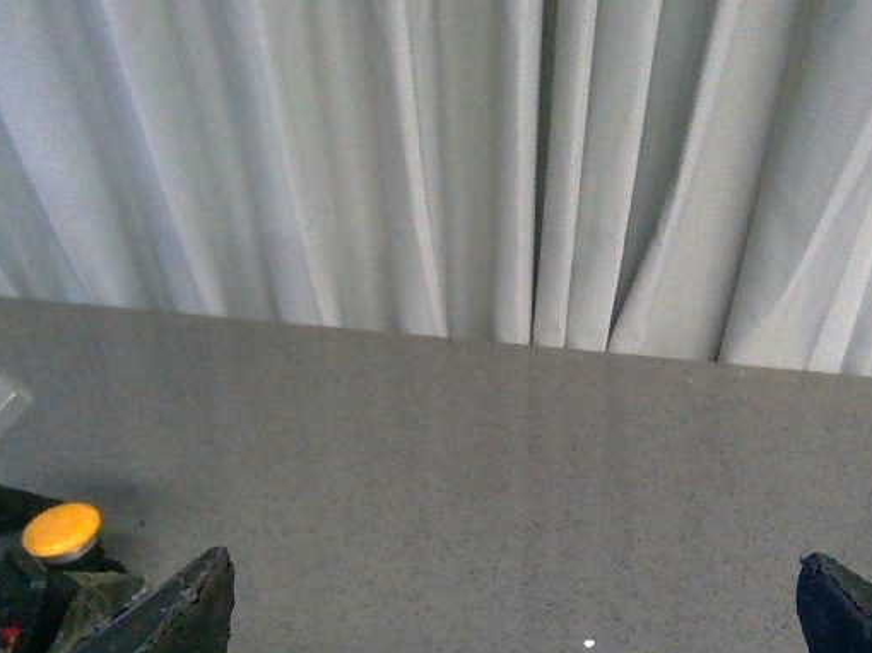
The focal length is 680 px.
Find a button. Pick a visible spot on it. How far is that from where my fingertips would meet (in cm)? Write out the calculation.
Where the fingertips would meet: pixel (514, 571), depth ≈ 10.0 cm
Button: pixel (60, 532), depth ≈ 35.2 cm
Forward = object depth − fingertip depth = 35.2 − 10.0 = 25.2 cm
Right of the fingertips ≈ -21.6 cm
Down from the fingertips ≈ 3.7 cm
Total distance = √(forward² + right² + down²) = √(25.2² + (-21.6)² + 3.7²) = 33.4 cm
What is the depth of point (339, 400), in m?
0.605
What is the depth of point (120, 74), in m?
0.626
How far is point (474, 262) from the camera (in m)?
0.671
